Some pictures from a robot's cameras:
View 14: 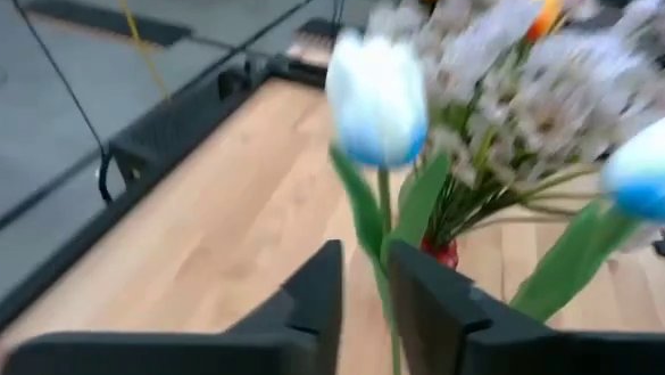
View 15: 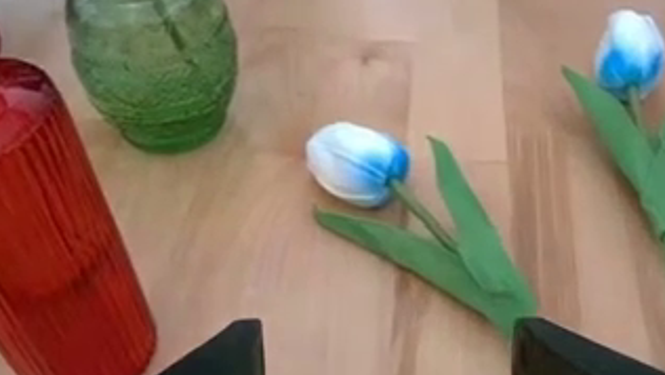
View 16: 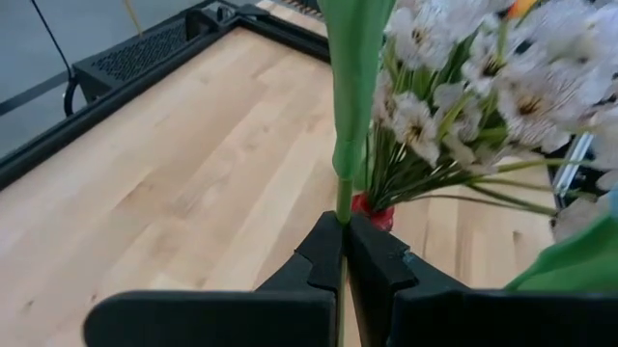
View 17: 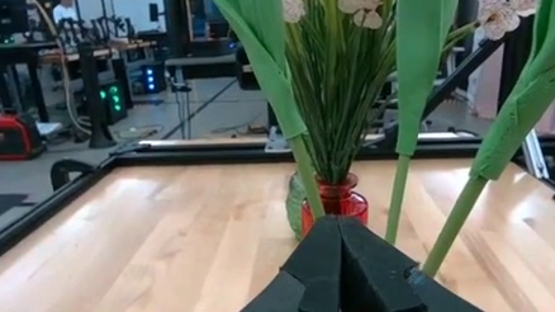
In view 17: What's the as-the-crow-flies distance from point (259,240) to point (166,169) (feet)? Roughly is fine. 1 ft
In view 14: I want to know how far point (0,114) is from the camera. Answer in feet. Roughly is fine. 7 ft
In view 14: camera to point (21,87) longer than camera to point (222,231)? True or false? True
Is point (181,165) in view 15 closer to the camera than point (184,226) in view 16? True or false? True
